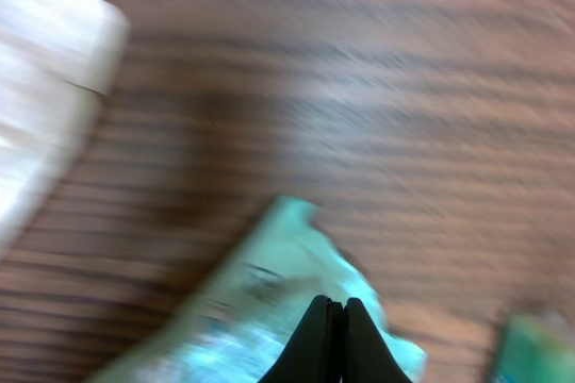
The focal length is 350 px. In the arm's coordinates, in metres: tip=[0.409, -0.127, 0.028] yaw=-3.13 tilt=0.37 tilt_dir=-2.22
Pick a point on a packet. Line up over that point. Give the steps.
Packet: at (250, 298)
Where the gripper would land: (316, 274)
Gap right in the picture ≈ -0.022 m
Gap up in the picture ≈ -0.008 m
Picture right, in the arm's axes = (cos(yaw), sin(yaw)) = (cos(-3.13), sin(-3.13)) = (-1.000, -0.012)
Picture up, in the arm's axes = (-sin(yaw), cos(yaw)) = (0.012, -1.000)
Move = gap right × picture right + gap up × picture up = -0.022 × (-1.000, -0.012) + (-0.008) × (0.012, -1.000) = (0.022, 0.008) m
New position = tip + move = (0.409, -0.127) + (0.022, 0.008) = (0.431, -0.119) m
Length of the move = √(0.022² + 0.008²) = 0.023 m
Lined up already (within 0.02 m)? 0.023 ≥ 0.02, so no
